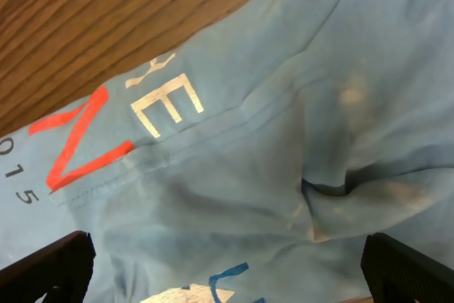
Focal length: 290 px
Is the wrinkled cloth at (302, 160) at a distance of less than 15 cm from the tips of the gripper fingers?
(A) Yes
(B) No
A
